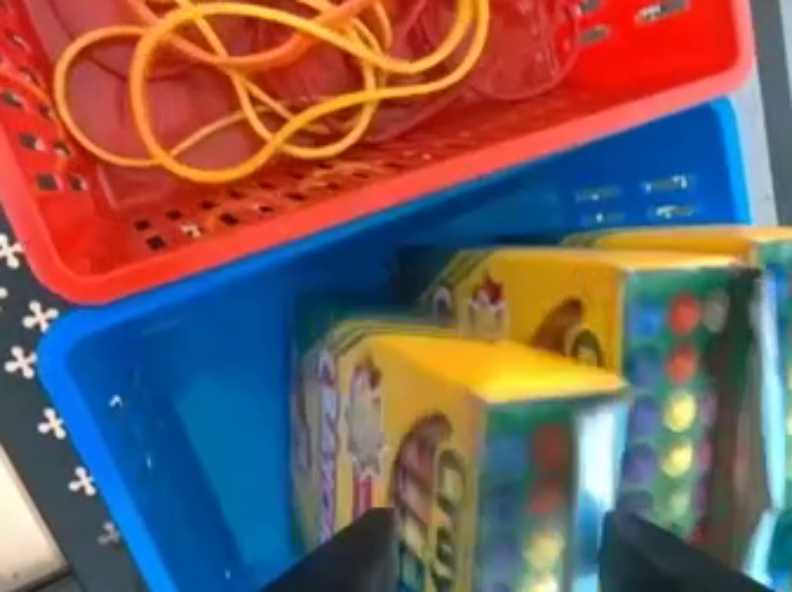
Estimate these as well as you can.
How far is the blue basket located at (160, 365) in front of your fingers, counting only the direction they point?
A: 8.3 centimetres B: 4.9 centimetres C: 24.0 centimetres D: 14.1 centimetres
A
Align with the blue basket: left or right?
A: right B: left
B
